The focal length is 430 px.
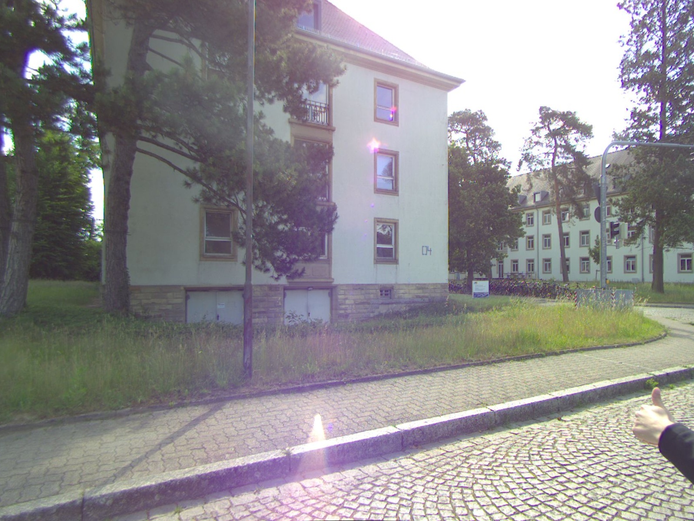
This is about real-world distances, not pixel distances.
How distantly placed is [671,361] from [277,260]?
984 cm

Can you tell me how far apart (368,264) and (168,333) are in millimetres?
13775

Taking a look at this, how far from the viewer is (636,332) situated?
9749 millimetres

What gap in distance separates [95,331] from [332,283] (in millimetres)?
13730

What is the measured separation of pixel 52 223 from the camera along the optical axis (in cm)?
4245

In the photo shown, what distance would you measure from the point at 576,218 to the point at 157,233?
5783cm

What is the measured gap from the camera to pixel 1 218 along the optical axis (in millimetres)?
12197

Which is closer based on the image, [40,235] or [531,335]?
[531,335]

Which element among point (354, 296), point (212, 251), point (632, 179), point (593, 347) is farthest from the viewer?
point (632, 179)

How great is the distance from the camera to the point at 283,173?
878cm

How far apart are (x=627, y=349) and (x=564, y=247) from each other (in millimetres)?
58519

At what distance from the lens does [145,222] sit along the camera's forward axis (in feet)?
54.7

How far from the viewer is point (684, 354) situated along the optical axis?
25.2ft

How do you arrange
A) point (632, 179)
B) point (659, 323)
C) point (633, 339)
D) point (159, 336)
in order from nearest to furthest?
point (159, 336) → point (633, 339) → point (659, 323) → point (632, 179)

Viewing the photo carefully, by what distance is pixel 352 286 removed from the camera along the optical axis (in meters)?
21.1

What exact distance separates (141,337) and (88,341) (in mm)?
811

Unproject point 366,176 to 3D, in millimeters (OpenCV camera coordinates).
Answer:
(993, -4072, 21562)

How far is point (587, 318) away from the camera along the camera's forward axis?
32.3 feet

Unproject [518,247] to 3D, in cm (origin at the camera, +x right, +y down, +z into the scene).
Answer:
(2739, -193, 6746)

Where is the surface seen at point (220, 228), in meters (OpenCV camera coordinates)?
(-6.29, -1.56, 21.48)

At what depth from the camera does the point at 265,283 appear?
18.9 meters

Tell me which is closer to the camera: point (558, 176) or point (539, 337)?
point (539, 337)

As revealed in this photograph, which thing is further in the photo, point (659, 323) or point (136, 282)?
point (136, 282)
